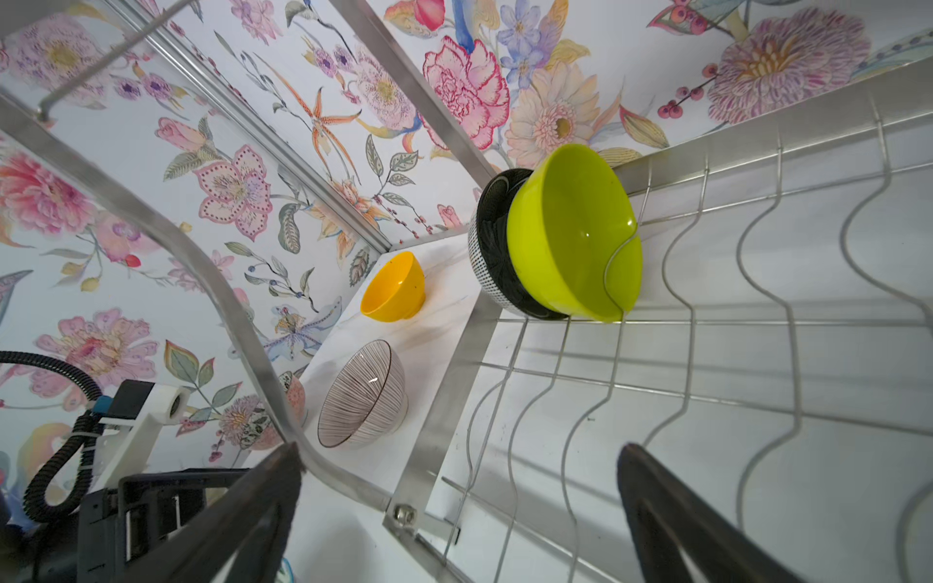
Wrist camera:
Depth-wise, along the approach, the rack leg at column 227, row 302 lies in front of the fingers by 8.3 centimetres.
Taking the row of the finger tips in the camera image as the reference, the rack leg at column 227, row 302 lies above it.
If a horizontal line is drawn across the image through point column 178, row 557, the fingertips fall above it.
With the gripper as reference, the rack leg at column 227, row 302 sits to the left.
